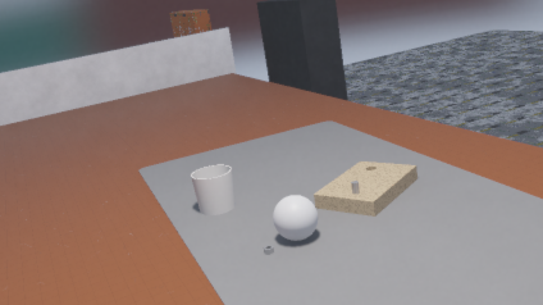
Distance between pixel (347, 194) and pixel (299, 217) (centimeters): 10.0
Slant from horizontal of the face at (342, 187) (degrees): 0
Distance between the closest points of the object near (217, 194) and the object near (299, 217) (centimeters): 10.4
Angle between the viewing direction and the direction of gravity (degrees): 73
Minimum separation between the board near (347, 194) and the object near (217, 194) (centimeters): 10.4
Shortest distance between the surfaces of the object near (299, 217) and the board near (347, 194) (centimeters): 5.0
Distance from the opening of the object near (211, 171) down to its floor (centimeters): 4.5
